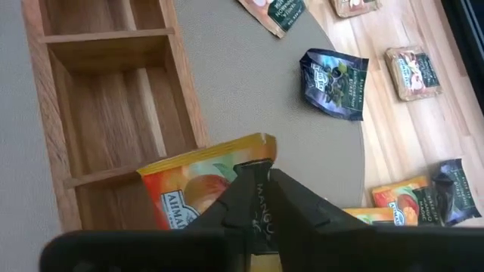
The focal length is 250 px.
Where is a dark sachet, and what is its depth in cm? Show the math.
Pixel: (333, 70)
Opposite edges: (328, 114), (335, 52)
Apparent size = √((335 - 328)² + (114 - 52)²) = 62 px
Real size ≈ 6.2 cm
Depth = focal length · real size / apparent size = 250 · 6.2 / 62 = 25.0 cm
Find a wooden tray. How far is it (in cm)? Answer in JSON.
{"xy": [118, 101], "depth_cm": 17.0}
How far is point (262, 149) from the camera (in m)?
0.11
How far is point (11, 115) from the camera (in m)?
0.16
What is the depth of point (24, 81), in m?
0.16
